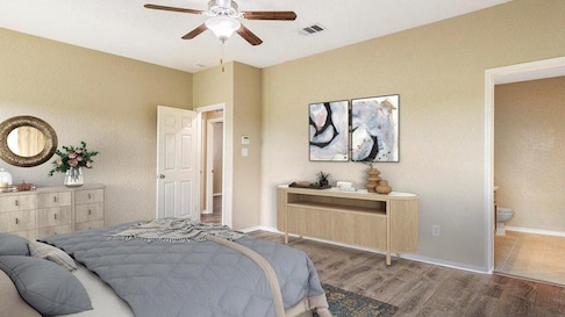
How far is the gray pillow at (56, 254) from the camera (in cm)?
181.3
